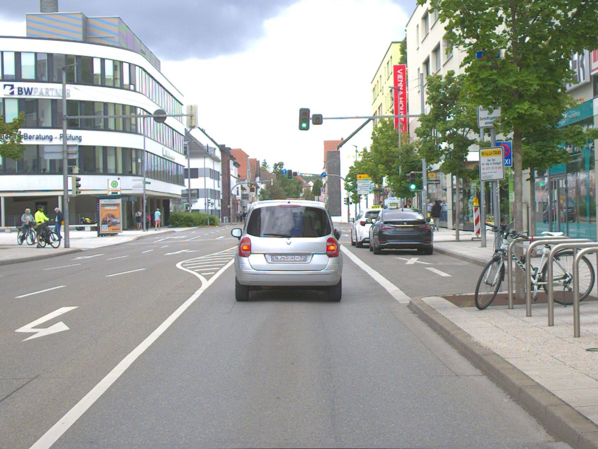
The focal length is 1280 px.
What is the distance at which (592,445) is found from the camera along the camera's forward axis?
762cm

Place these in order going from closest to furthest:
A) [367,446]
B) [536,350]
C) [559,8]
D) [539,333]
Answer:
[367,446], [536,350], [539,333], [559,8]

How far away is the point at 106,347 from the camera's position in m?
13.6

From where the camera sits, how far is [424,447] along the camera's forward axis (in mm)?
8242

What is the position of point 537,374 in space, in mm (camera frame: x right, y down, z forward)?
(1961, 1225, 10509)

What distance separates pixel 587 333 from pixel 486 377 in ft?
6.05

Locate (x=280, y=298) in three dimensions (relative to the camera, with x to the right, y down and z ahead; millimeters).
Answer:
(-293, 1153, 20026)

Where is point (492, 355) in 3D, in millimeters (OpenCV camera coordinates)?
(1812, 1216, 11985)

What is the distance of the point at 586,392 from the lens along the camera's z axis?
9.48 m

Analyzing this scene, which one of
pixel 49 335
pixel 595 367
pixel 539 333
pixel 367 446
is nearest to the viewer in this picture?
pixel 367 446

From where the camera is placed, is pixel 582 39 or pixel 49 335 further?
pixel 582 39

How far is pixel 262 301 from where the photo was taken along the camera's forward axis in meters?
20.1

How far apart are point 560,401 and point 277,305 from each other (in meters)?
10.2

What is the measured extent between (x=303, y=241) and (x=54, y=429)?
1047 cm

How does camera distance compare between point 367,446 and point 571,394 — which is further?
point 571,394

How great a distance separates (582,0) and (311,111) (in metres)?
42.9

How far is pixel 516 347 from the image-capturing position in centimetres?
1249

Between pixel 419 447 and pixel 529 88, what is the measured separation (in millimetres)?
10166

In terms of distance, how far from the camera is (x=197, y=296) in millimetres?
20734

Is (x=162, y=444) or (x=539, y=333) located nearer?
(x=162, y=444)

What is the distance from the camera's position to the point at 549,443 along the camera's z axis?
8243 mm

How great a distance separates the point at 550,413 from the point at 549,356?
290 centimetres

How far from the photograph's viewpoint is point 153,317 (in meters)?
17.0
